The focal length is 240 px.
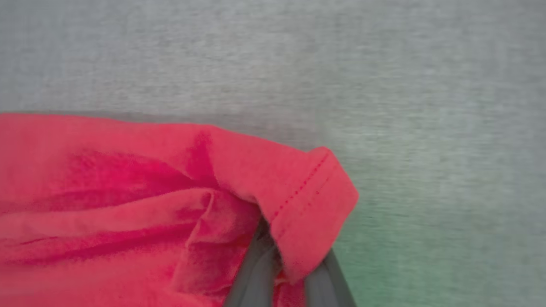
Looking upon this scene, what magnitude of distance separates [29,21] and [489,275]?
11.41 inches

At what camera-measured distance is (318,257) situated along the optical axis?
68 millimetres

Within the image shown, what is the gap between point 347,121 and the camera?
111 millimetres

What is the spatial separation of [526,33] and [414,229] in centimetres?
10.6

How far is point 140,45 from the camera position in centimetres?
13.4

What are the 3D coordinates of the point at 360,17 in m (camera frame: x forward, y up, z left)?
(0.116, 0.067, -0.043)

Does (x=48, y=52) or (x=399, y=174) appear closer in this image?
(x=399, y=174)

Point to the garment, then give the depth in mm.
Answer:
(117, 203), 117 mm

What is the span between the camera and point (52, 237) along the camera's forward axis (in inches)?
4.53

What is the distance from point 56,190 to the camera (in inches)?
4.53

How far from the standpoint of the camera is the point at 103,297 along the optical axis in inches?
4.23

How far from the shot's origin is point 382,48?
0.113 meters

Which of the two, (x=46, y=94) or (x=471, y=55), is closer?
(x=471, y=55)

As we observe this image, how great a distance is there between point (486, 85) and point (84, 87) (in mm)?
205

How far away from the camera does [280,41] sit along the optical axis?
121 millimetres

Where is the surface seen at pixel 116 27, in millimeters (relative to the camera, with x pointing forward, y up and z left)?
(139, 71, 88)

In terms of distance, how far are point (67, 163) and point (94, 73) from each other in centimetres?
5.5

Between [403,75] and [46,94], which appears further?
[46,94]
